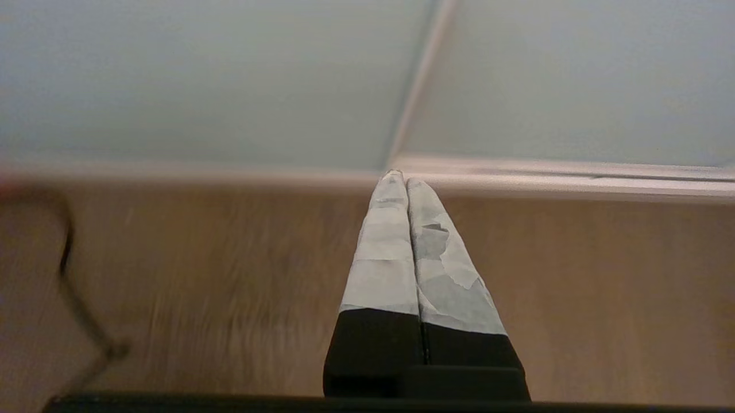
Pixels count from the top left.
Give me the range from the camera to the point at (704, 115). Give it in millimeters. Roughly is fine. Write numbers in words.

six hundred thirty-six millimetres

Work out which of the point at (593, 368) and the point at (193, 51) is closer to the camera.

the point at (193, 51)

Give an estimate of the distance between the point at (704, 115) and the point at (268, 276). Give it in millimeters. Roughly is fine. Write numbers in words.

eight hundred seventy-two millimetres

